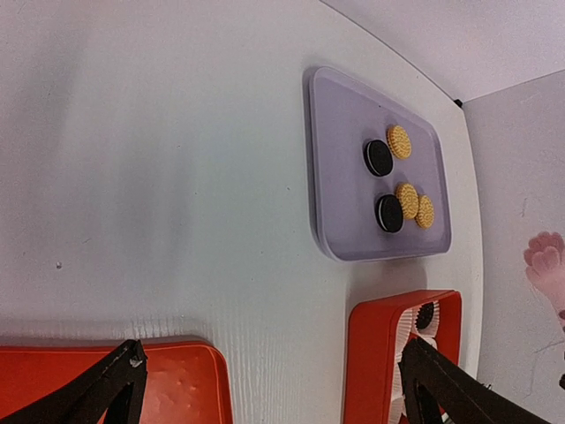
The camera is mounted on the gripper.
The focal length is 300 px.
Question: are the fingers sitting to the left of the golden cookie at pixel (397, 137)?
A) Yes
B) No
Answer: A) Yes

Question: If I nudge the gripper to the left, will it move away from the purple tray at pixel (351, 114)?
A) Yes
B) No
Answer: A) Yes

